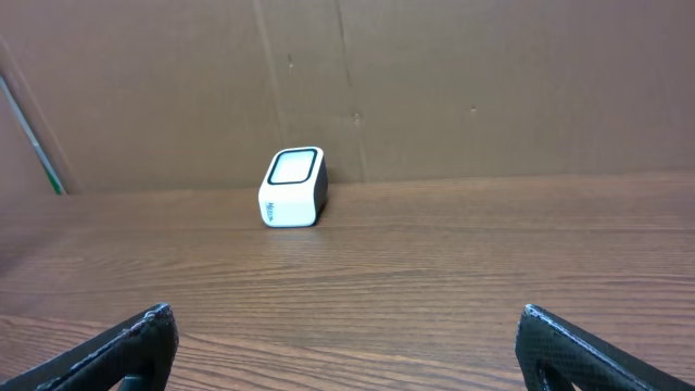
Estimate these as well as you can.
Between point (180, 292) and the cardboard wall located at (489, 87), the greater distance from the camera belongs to the cardboard wall located at (489, 87).
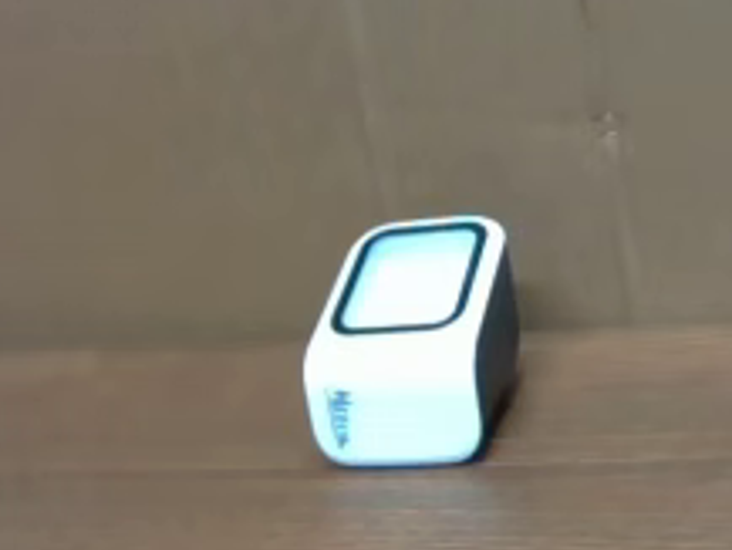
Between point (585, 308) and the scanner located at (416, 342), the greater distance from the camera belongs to point (585, 308).
